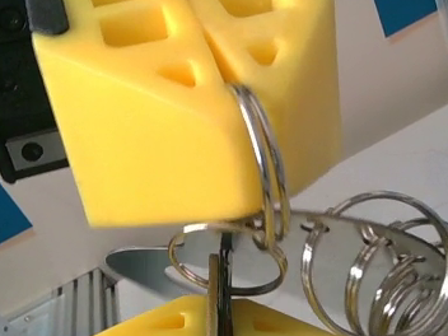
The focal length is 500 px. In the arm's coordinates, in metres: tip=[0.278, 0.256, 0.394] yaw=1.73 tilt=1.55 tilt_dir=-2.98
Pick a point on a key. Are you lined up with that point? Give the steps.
Key: pixel (217, 302)
Going straight down, the gripper lands at: (220, 325)
Gap right in the picture ≈ 0.005 m
Gap up in the picture ≈ -0.008 m, ignoring height (the point only appears above the landing spot because of the viewpoint)
Picture right, in the arm's axes = (cos(yaw), sin(yaw)) = (cos(1.73), sin(1.73)) = (-0.159, 0.987)
Picture up, in the arm's axes = (-sin(yaw), cos(yaw)) = (-0.987, -0.159)
Move = gap right × picture right + gap up × picture up = 0.005 × (-0.159, 0.987) + (-0.008) × (-0.987, -0.159) = (0.007, 0.006) m
Goal = tip + move = (0.278, 0.256) + (0.007, 0.006) = (0.285, 0.262) m
Distance to move = √(0.007² + 0.006²) = 0.009 m
Lined up (within 0.02 m)? 0.009 < 0.02, so yes
